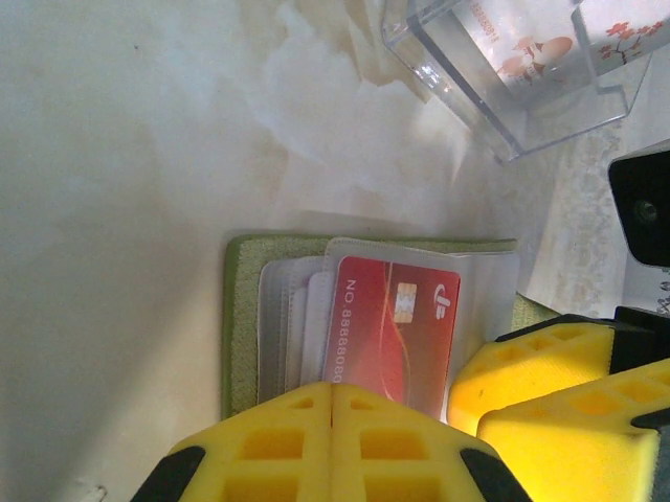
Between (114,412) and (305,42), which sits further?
(305,42)

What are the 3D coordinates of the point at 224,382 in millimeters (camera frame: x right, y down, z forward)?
(-22, 27, 86)

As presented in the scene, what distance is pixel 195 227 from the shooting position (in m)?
0.079

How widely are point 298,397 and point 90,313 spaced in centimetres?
4.2

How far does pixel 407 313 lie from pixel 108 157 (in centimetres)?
8.2

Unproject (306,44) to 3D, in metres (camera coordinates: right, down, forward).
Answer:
(-0.005, -0.048, 0.094)

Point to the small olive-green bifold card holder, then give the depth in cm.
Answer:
[239,315], 8.6 cm

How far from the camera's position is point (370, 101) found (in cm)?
11.4

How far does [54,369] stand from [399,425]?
0.057m

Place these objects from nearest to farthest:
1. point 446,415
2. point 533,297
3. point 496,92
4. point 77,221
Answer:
point 77,221 < point 446,415 < point 496,92 < point 533,297

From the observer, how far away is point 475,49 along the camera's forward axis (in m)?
0.146

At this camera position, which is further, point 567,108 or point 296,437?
point 567,108

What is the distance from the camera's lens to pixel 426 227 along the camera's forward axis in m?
0.143

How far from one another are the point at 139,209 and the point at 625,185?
0.165 metres

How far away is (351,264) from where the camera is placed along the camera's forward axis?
0.323ft

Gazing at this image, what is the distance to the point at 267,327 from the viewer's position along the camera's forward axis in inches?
3.53

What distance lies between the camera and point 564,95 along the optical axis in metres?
0.172

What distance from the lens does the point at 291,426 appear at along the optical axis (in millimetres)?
73
